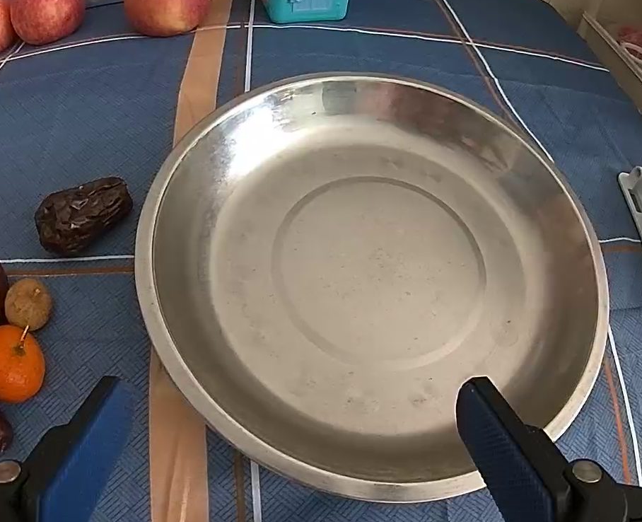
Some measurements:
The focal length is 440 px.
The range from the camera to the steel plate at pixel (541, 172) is 0.228 m.
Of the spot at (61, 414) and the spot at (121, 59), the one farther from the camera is the spot at (121, 59).
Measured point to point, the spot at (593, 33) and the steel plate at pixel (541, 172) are 0.405 m apart.
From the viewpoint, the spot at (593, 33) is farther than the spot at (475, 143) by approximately 0.188 m.
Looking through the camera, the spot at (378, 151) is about 0.257 m away.
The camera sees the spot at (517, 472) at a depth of 0.073 m.
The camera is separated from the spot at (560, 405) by 0.158 m.
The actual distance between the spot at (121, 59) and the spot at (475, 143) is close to 0.269 m.
